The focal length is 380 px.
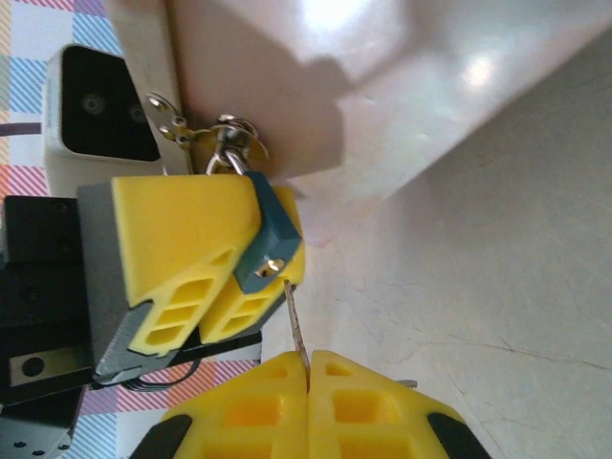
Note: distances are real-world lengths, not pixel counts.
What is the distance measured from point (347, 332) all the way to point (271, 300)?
0.199m

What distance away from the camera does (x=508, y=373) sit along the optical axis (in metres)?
0.153

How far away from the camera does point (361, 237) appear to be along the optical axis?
294mm

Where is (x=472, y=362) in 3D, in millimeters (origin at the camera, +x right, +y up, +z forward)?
(79, -61, 172)

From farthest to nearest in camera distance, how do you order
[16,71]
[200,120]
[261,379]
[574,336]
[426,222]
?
[16,71]
[426,222]
[574,336]
[200,120]
[261,379]

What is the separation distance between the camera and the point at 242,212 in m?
0.091

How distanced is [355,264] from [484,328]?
5.64 inches

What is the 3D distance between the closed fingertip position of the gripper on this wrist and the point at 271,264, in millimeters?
28

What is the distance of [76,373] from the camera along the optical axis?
129 mm

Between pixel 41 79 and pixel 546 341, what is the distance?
0.769 metres

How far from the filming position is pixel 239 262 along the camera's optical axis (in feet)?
0.322

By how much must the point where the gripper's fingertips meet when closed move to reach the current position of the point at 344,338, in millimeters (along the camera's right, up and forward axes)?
(35, -56, 223)

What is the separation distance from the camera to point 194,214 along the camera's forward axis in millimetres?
91

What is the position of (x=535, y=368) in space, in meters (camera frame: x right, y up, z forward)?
(0.089, -0.052, 0.141)

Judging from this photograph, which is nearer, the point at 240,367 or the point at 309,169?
the point at 309,169

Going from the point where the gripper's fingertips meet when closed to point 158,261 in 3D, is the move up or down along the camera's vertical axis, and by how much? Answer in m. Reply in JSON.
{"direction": "up", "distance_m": 0.028}

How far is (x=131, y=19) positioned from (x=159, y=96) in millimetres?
21

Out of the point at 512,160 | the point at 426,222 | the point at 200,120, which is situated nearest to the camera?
the point at 200,120

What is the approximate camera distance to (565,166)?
0.436ft

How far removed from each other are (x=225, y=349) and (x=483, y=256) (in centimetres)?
12.1

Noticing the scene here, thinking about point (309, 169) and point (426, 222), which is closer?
point (309, 169)

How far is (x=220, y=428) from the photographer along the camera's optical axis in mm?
61

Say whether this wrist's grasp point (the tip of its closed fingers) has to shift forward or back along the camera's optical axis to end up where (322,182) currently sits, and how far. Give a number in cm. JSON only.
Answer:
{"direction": "forward", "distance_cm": 3.3}

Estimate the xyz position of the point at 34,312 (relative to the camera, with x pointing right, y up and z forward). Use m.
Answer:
(-0.086, -0.026, 0.120)

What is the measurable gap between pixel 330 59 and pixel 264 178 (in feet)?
0.105

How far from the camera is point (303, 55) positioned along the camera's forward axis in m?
0.079

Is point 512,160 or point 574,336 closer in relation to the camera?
point 574,336
